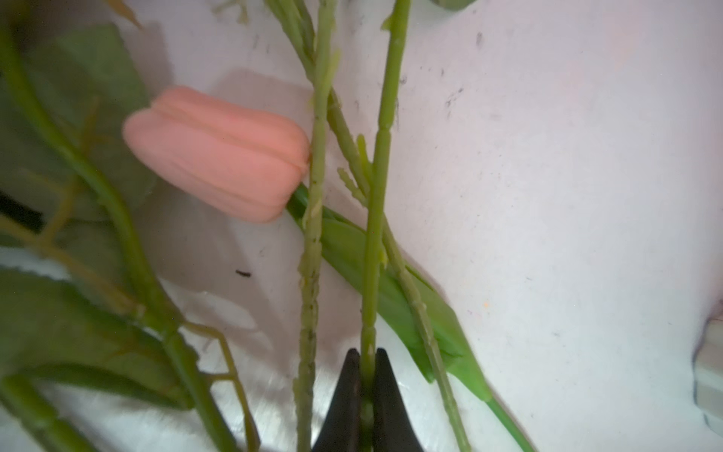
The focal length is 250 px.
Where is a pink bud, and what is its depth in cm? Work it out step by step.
Pixel: (218, 156)
Endpoints: (198, 198), (230, 103)
Apparent span = √((230 − 198)² + (198 − 103)²) = 100 px
Actual span ≈ 2.6 cm
Depth = focal length × actual span ÷ apparent span = 250 × 2.6 ÷ 100 = 6.5 cm
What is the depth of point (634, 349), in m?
0.142
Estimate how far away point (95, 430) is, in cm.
8.5
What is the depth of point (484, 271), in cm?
11.8
